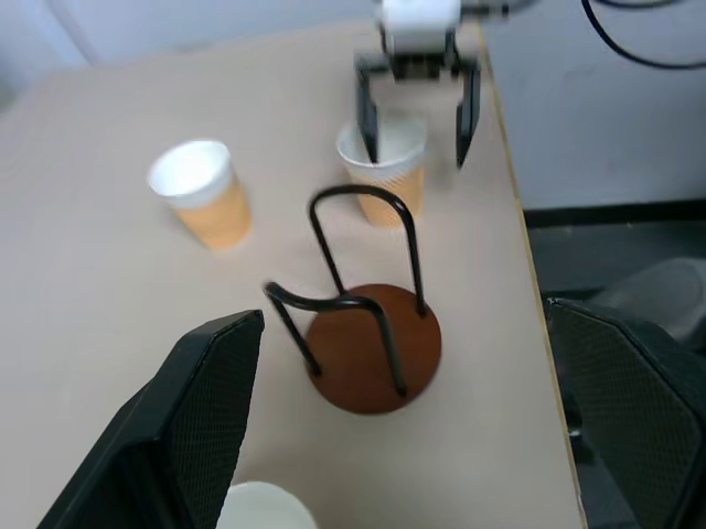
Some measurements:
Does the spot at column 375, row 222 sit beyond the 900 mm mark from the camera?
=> no
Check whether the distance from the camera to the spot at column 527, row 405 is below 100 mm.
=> no
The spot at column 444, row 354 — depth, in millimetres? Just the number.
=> 309
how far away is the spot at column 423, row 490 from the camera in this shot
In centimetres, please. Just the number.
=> 26
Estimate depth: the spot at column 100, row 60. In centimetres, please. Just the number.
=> 84
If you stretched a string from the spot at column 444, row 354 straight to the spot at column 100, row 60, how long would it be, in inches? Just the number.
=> 35
